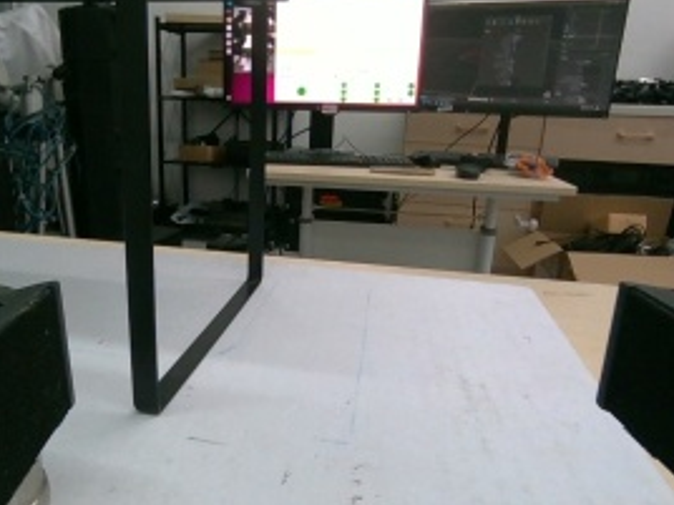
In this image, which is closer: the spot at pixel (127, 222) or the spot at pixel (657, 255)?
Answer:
Going with the spot at pixel (127, 222).
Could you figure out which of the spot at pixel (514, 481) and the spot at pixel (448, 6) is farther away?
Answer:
That's the spot at pixel (448, 6).
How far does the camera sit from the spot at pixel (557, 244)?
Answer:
It's 7.0 feet away.
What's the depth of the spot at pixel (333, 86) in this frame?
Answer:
Approximately 5.4 feet.
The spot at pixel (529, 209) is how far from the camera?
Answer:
7.7 feet, roughly.
